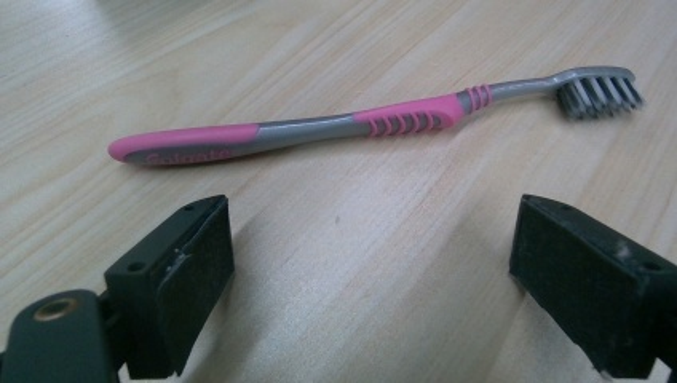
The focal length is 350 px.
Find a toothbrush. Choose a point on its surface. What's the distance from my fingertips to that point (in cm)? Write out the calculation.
Where the fingertips would meet: pixel (370, 211), depth ≈ 11.2 cm
Toothbrush: pixel (596, 93), depth ≈ 12.1 cm
Forward = object depth - fingertip depth = 12.1 - 11.2 = 0.9 cm
Right of the fingertips ≈ 8.1 cm
Down from the fingertips ≈ -4.1 cm
Total distance = sqrt(forward^2 + right^2 + down^2) = sqrt(0.9^2 + 8.1^2 + (-4.1)^2) = 9.1 cm
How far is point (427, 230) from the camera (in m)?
0.11
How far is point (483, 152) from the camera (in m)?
0.12
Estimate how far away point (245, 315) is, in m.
0.09
